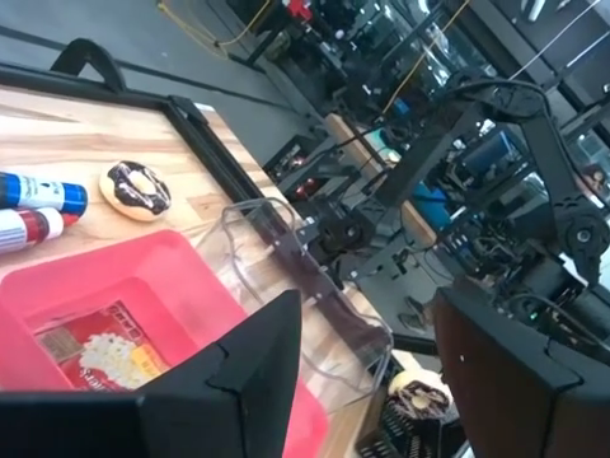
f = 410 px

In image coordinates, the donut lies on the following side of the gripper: left.
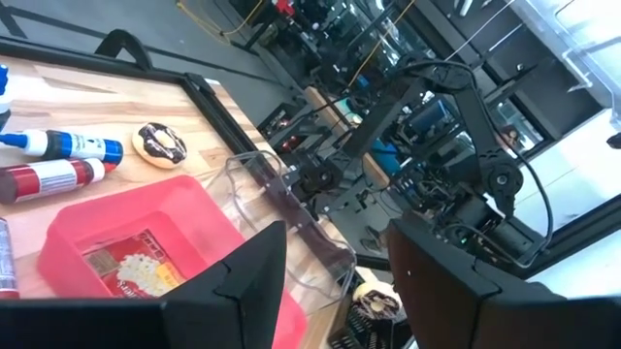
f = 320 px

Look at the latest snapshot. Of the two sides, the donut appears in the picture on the left.
